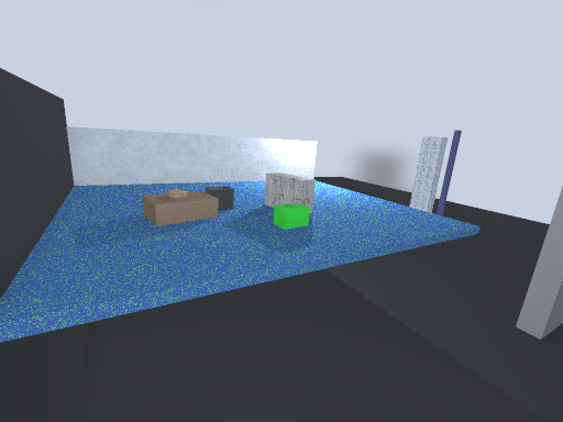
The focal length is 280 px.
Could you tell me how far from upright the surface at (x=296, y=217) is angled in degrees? 0°
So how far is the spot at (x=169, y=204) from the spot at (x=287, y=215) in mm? 349 mm
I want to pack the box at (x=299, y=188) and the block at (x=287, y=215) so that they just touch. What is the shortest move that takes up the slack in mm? 59 mm
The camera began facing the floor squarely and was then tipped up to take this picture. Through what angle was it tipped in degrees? 75°
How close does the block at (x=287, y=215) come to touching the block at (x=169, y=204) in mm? 190 mm
